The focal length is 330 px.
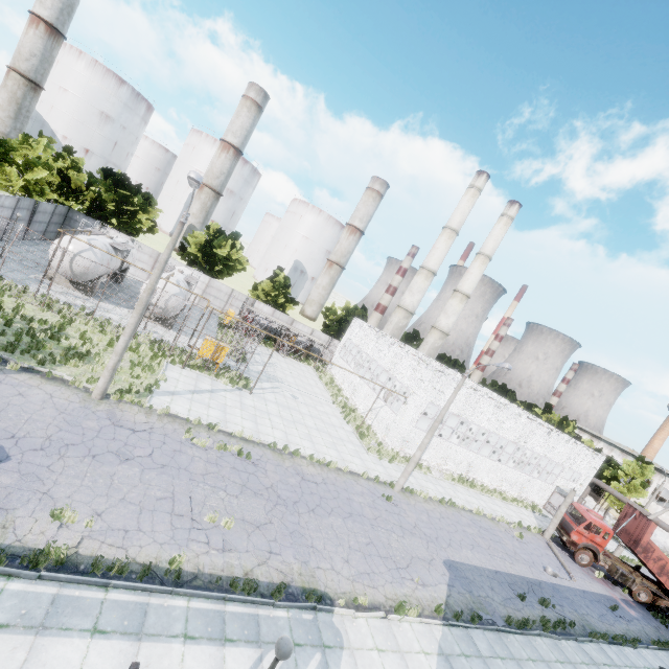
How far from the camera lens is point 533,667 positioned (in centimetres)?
1316

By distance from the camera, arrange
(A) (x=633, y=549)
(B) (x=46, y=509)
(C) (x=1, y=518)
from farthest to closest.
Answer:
(A) (x=633, y=549) > (B) (x=46, y=509) > (C) (x=1, y=518)

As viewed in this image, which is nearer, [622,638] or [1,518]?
[1,518]

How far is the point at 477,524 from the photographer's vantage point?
912 inches

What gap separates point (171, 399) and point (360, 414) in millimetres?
19117

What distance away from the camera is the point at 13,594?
7195mm

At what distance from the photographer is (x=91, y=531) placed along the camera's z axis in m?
9.26

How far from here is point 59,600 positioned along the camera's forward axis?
750 cm

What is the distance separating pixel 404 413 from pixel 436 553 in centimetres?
1137

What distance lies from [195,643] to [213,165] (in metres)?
86.7

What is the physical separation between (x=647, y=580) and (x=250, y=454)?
3185 cm

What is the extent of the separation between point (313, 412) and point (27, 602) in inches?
800

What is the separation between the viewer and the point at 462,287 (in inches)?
1911

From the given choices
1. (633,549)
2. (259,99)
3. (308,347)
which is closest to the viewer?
(633,549)

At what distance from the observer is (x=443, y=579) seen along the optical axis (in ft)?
50.6

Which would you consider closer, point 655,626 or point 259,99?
point 655,626

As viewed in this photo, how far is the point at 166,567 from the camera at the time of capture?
939 centimetres

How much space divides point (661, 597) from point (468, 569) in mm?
20206

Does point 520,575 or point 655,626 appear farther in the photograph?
point 655,626

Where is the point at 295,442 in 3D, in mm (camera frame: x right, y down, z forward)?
(-2395, 6610, 20438)

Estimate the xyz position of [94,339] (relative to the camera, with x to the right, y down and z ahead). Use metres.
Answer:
(-13.90, 0.27, 19.38)

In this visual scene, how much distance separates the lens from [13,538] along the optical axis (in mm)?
8141

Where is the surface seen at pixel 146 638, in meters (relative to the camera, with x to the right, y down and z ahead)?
(-4.31, 6.98, 7.69)
